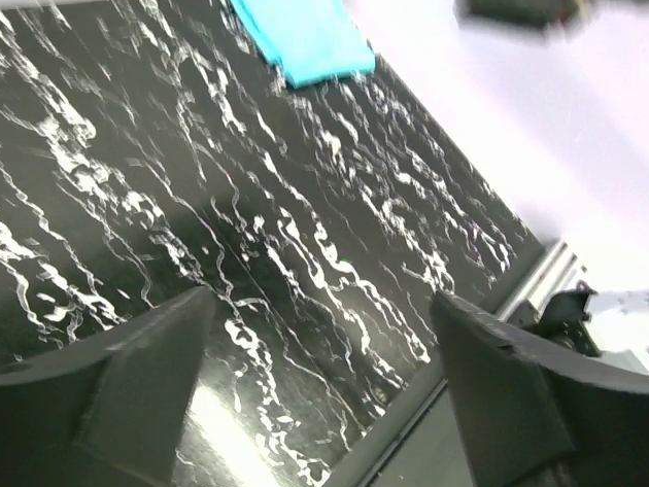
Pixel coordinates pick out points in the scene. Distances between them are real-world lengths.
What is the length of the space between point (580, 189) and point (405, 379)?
0.51 m

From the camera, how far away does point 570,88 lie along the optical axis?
0.67 metres

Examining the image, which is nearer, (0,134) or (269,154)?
(0,134)

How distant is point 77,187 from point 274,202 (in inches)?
9.26

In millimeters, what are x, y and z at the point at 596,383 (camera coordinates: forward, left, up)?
(66, -46, -24)

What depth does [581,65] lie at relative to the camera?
2.111ft

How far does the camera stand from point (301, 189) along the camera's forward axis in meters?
0.58

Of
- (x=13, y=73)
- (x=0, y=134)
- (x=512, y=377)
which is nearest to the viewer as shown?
(x=512, y=377)

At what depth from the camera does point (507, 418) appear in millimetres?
91

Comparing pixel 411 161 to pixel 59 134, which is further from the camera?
pixel 411 161

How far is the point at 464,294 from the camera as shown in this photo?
24.81 inches

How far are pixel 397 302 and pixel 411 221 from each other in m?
0.15

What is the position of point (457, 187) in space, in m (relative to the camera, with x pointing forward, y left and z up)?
(0.736, -0.245, 0.102)

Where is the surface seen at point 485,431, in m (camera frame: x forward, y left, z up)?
(0.103, -0.042, -0.049)

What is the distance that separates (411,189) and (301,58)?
290 mm

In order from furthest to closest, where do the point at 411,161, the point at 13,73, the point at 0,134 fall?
1. the point at 411,161
2. the point at 13,73
3. the point at 0,134

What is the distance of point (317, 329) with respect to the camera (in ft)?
1.65

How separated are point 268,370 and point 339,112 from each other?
1.461ft

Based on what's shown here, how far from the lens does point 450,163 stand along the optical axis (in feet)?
2.49

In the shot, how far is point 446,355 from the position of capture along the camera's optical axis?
5.38 inches

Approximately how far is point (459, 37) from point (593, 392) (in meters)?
0.83

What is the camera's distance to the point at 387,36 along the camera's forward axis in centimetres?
84.8

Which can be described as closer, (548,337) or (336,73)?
(548,337)
